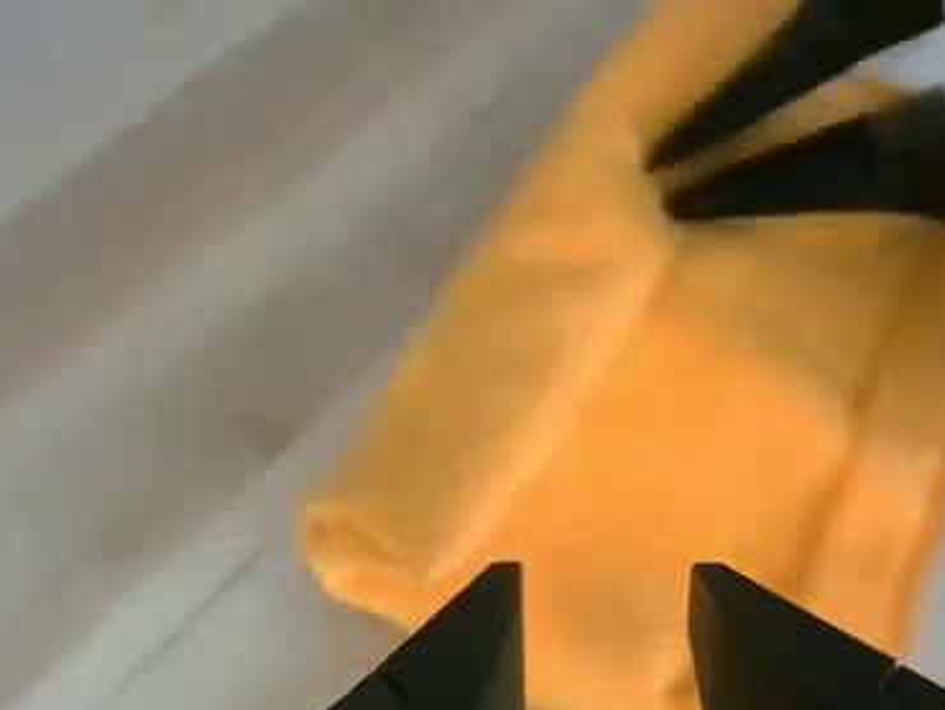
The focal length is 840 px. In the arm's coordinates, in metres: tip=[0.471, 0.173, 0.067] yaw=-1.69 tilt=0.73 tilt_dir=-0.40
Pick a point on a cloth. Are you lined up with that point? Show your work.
Cloth: pixel (680, 407)
Where the gripper would land if lowered vertically: (512, 651)
Error right in the image ≈ 0.038 m
Error up in the image ≈ 0.057 m
Image right, in the arm's axes = (cos(yaw), sin(yaw)) = (cos(-1.69), sin(-1.69)) = (-0.119, -0.993)
Image up, in the arm's axes = (-sin(yaw), cos(yaw)) = (0.993, -0.119)
Move = error right × image right + error up × image up = 0.038 × (-0.119, -0.993) + 0.057 × (0.993, -0.119) = (0.052, -0.045) m
Goal = tip + move = (0.471, 0.173) + (0.052, -0.045) = (0.523, 0.128) m
Distance to move = √(0.052² + (-0.045)²) = 0.069 m
Lined up (within 0.02 m)? 0.069 ≥ 0.02, so no
